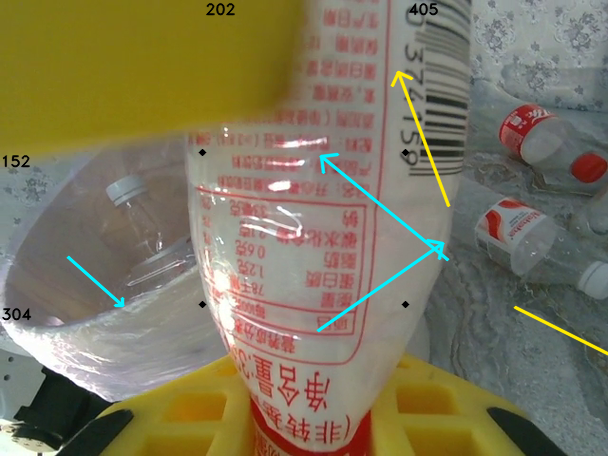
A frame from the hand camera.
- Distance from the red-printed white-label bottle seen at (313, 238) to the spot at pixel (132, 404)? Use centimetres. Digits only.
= 4.5
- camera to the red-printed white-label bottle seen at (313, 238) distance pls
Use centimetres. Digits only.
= 5.5
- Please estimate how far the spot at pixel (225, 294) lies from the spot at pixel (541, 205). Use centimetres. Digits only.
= 48.3
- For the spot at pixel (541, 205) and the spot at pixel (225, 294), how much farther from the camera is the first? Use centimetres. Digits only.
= 37.8
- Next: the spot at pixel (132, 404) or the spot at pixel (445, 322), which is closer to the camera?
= spot at pixel (132, 404)
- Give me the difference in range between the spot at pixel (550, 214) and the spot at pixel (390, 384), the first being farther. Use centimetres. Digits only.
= 35.9
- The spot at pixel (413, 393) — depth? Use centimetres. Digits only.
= 7.1
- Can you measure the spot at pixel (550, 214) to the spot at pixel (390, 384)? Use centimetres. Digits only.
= 45.2
